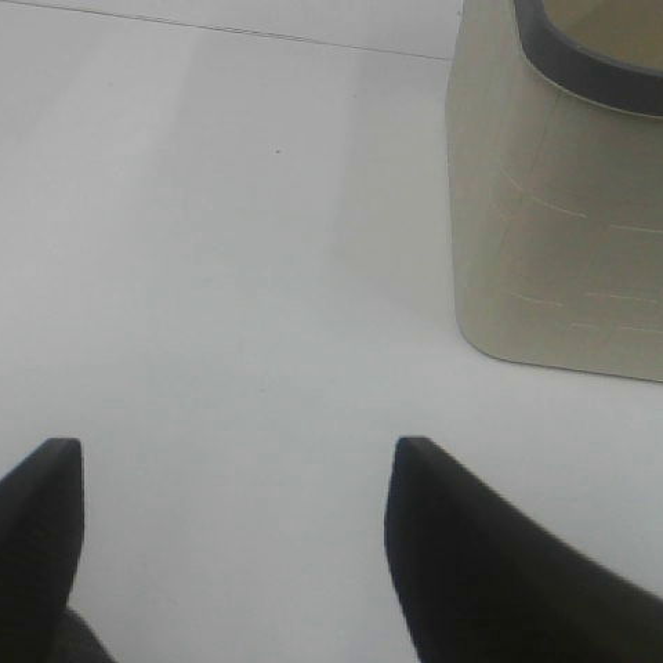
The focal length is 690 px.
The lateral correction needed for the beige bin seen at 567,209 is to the right.
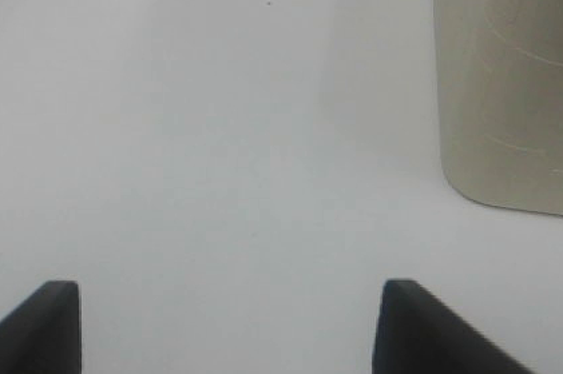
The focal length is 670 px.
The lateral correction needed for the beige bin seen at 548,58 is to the right.
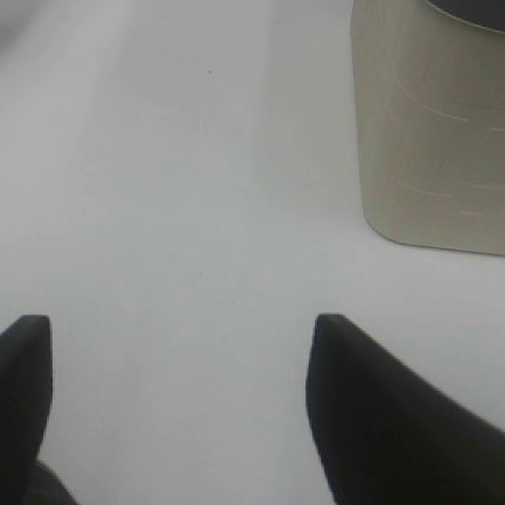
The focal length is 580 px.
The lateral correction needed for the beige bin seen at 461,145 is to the right.
